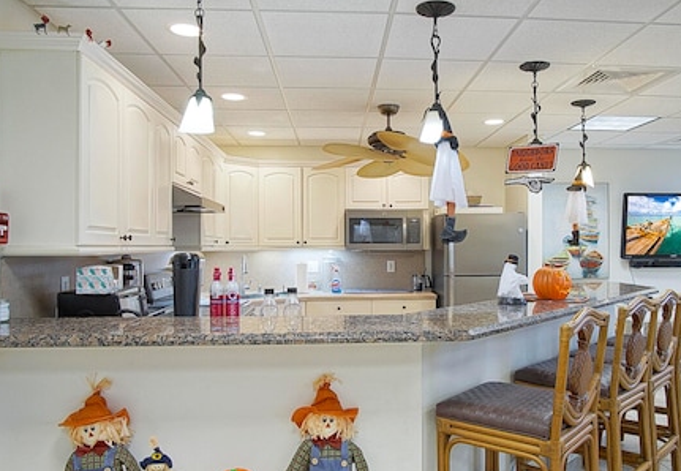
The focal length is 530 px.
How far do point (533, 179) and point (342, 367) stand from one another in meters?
2.07

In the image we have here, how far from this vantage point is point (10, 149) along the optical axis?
2.29 metres

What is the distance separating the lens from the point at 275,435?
209cm

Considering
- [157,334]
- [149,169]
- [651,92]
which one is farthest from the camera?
[651,92]

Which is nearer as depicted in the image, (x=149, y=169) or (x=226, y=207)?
(x=149, y=169)

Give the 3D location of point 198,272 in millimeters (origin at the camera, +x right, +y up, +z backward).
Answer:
(-852, -226, -3244)

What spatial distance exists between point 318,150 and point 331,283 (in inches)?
55.9

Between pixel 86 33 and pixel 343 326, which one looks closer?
pixel 343 326

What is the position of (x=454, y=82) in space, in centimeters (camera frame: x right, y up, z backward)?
(77, 102, -357)

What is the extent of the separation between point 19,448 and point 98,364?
444 mm

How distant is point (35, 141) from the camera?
2299 mm

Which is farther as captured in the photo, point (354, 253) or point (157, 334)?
point (354, 253)

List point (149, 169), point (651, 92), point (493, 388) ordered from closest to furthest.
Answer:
point (493, 388) < point (149, 169) < point (651, 92)

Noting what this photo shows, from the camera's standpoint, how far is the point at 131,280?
354 centimetres

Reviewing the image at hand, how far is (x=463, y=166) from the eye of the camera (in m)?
3.15

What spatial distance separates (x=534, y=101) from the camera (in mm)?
3717

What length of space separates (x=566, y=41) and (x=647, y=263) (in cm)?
384

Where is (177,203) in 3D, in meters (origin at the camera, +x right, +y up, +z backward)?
(-1.13, 0.22, -3.77)

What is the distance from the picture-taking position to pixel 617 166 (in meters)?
5.83

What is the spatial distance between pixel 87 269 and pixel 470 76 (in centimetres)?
252

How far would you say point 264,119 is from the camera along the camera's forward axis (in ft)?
15.1

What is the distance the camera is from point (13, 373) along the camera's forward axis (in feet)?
6.87

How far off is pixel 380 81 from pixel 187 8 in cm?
140
